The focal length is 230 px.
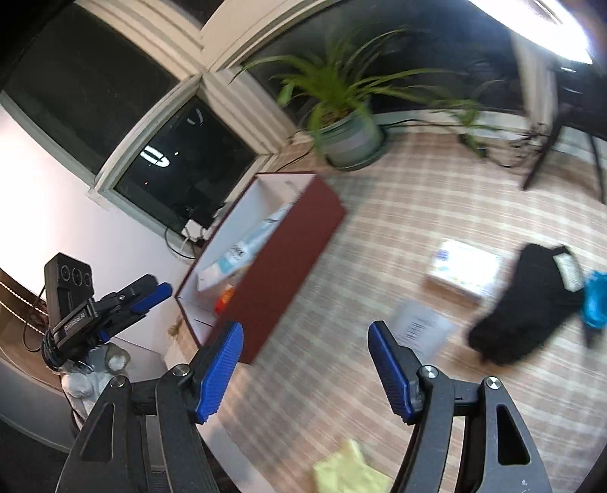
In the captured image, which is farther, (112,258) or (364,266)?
(112,258)

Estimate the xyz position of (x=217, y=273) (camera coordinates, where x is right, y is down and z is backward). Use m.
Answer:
(-0.143, 0.021, -0.371)

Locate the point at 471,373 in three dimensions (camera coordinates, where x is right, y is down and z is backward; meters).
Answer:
(0.175, 0.117, -0.177)

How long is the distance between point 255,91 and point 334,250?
0.51 meters

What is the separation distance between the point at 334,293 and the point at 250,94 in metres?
0.58

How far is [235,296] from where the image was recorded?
11.83 inches

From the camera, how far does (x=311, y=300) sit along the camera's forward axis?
351mm

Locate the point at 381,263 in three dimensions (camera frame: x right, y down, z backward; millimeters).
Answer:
(106, 4, -311)

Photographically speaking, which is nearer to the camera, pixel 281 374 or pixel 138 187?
pixel 281 374

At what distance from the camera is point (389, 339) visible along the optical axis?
92 mm

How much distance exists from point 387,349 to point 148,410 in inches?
3.79

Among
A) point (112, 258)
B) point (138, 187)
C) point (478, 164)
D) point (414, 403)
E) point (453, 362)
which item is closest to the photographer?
point (414, 403)

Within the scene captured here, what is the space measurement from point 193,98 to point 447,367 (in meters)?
0.81

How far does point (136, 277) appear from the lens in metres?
0.48

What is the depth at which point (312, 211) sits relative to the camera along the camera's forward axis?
340 millimetres

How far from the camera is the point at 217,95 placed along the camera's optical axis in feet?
1.67

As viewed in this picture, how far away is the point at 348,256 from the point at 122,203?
53.4 centimetres

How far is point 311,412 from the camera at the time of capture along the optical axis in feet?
0.85

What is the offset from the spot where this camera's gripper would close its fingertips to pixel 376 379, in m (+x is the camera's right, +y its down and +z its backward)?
(0.083, 0.101, -0.109)

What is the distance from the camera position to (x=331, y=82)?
12.57 inches

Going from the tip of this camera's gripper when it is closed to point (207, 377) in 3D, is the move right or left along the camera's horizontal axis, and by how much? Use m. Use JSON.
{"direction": "left", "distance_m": 0.035}

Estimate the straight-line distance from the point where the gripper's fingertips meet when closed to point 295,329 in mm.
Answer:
223

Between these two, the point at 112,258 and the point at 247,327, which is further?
the point at 112,258

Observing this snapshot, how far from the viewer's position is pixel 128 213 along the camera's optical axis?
1.440ft

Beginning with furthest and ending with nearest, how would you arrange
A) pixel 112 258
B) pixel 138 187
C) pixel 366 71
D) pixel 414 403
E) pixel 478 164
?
pixel 138 187 → pixel 112 258 → pixel 366 71 → pixel 478 164 → pixel 414 403

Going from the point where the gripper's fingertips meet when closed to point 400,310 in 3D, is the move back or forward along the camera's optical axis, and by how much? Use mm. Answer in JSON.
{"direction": "forward", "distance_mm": 133}

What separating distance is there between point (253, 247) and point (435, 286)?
27.3 cm
